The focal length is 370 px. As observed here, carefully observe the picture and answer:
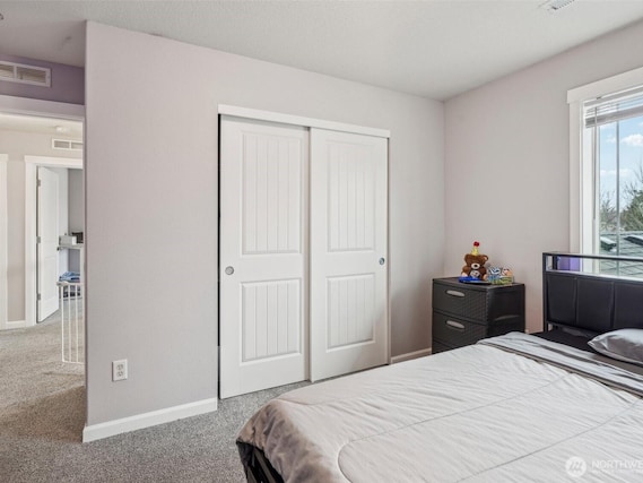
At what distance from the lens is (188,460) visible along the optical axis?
76.2 inches

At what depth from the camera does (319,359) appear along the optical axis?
117 inches

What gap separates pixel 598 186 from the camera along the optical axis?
2562 mm

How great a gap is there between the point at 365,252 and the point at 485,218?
3.56 ft

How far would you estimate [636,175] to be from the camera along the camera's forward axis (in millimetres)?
2392

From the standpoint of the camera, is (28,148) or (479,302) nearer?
(479,302)

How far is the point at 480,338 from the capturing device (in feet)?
8.96

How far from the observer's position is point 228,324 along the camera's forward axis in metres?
2.61

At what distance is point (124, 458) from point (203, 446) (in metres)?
0.41

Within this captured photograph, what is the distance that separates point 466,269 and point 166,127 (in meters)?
2.55

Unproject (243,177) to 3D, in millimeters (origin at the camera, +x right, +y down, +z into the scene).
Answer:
(-572, -470, 2645)

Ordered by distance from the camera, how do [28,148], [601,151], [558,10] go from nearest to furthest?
[558,10]
[601,151]
[28,148]

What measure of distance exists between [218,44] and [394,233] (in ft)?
6.76

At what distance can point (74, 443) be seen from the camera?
2054 mm

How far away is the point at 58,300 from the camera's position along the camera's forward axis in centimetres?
538

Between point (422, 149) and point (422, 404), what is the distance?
2680mm

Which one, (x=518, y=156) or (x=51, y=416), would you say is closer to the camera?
(x=51, y=416)

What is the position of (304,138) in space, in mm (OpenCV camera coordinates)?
(-138, -817, 2897)

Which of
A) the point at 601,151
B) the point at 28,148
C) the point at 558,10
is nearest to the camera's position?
the point at 558,10

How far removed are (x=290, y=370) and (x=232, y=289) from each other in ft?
2.72

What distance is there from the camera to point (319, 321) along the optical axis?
117 inches

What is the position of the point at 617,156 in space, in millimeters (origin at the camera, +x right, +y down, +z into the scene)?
(1938, -556, 2476)

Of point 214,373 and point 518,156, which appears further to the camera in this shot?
point 518,156
